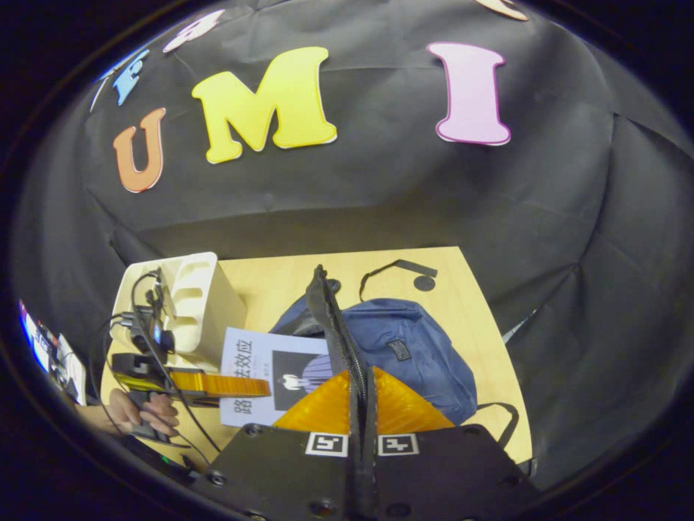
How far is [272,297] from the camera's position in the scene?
638 mm

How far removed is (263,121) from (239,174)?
0.589ft

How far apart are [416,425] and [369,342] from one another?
390 millimetres

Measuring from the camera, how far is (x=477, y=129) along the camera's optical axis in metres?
0.42

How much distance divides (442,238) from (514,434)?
61.6 centimetres

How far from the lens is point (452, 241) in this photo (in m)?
0.69

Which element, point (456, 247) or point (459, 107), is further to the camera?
point (456, 247)

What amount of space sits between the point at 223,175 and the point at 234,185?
0.05 metres

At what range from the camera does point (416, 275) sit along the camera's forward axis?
0.65 m

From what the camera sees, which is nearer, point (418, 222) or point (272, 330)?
point (272, 330)

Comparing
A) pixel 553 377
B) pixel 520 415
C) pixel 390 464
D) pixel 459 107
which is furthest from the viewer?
pixel 553 377

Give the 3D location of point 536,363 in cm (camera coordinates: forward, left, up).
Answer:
(61.6, -69.2, -41.0)

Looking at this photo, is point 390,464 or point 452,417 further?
point 452,417

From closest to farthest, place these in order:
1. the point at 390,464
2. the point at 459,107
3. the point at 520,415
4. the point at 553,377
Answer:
1. the point at 390,464
2. the point at 520,415
3. the point at 459,107
4. the point at 553,377

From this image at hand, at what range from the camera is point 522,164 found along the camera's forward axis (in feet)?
1.47

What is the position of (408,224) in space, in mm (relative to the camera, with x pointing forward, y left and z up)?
(659, -169, 118)

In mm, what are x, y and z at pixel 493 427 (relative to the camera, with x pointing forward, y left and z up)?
(280, -263, -337)

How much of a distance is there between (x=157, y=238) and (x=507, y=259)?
3.905 ft

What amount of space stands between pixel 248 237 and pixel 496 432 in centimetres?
85.8

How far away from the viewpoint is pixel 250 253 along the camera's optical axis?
78.7 centimetres

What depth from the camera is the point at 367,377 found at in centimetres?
11.6

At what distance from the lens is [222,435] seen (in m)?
0.32

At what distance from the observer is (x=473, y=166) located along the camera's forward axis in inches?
19.45
